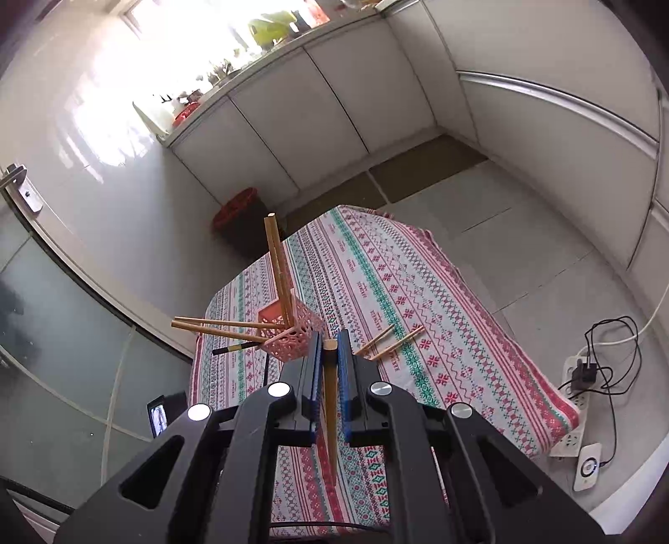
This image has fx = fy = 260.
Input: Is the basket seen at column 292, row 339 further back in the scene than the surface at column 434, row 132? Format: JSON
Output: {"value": false}
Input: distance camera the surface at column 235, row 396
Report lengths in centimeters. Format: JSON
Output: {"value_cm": 44.0}
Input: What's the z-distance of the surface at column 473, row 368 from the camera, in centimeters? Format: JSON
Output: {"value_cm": 27.0}
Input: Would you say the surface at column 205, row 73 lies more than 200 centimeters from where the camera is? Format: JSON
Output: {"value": false}
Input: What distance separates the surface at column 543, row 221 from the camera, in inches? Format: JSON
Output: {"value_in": 22.6}
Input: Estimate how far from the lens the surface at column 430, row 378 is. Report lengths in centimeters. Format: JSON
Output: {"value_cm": 29.5}
